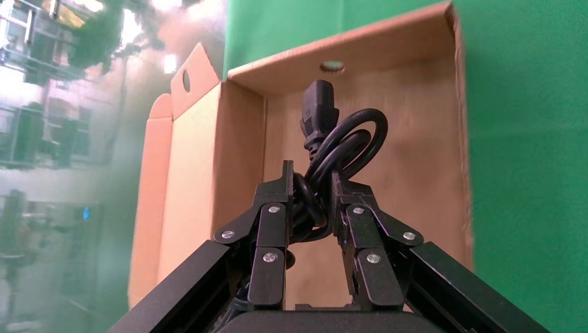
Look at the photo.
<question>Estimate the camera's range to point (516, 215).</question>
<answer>17.8 cm.</answer>
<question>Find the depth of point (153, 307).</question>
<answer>Close to 7.8 cm.</answer>
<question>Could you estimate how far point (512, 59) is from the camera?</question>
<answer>I'd say 18.8 cm.</answer>
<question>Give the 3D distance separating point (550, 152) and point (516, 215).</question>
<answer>Close to 4.0 cm.</answer>
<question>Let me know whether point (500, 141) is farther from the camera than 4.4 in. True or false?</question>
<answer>true</answer>
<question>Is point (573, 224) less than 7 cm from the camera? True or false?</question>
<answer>false</answer>
